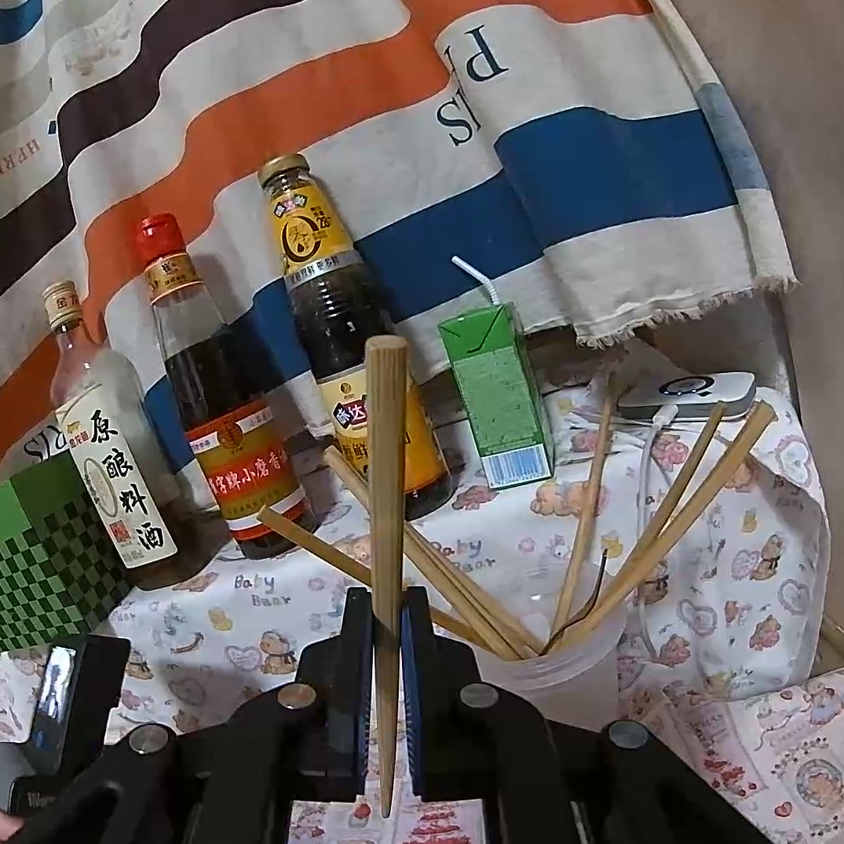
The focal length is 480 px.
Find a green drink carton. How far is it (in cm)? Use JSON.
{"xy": [498, 396], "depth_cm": 27.1}
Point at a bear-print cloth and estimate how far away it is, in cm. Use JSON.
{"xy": [228, 623], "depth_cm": 31.3}
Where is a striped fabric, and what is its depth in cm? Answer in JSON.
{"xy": [150, 105], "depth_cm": 27.1}
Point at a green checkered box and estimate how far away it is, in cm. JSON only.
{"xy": [32, 553], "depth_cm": 28.5}
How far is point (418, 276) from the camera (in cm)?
30.9
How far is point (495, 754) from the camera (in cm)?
6.3
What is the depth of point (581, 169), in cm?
18.5
